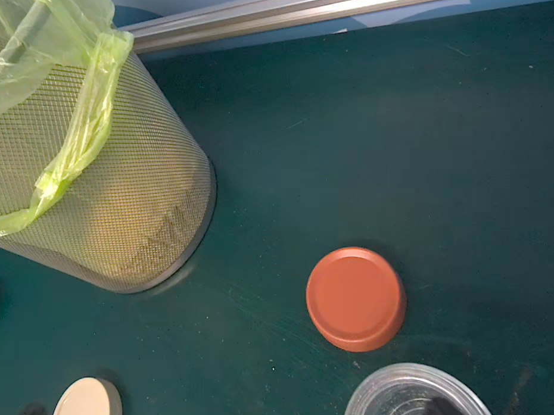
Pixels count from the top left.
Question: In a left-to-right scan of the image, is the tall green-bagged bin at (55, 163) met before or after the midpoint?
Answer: Before.

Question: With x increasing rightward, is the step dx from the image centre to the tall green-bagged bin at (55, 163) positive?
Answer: No.

